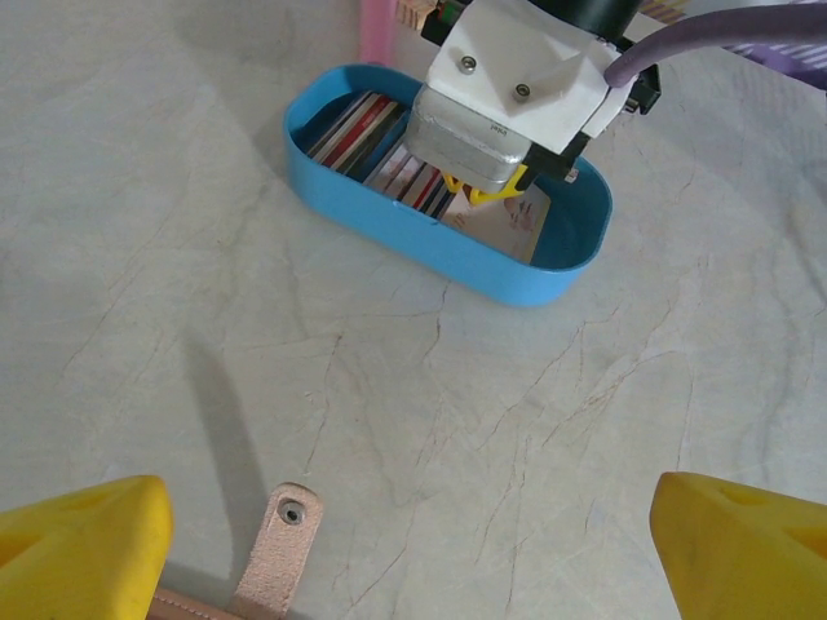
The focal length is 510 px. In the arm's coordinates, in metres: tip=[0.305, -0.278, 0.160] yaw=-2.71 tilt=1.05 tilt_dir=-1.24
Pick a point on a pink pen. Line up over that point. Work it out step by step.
Pink pen: pixel (377, 18)
Where the gripper would land: (354, 582)
Gap right in the picture ≈ -0.003 m
Gap up in the picture ≈ 0.377 m
Picture right, in the arm's axes = (cos(yaw), sin(yaw)) = (cos(-2.71), sin(-2.71)) = (-0.908, -0.418)
Picture up, in the arm's axes = (-sin(yaw), cos(yaw)) = (0.418, -0.908)
Move = gap right × picture right + gap up × picture up = -0.003 × (-0.908, -0.418) + 0.377 × (0.418, -0.908) = (0.160, -0.341) m
Goal = tip + move = (0.305, -0.278) + (0.160, -0.341) = (0.465, -0.619) m
Length of the move = √(0.160² + (-0.341)²) = 0.377 m
Lined up before moving (within 0.02 m)? 0.377 ≥ 0.02, so no
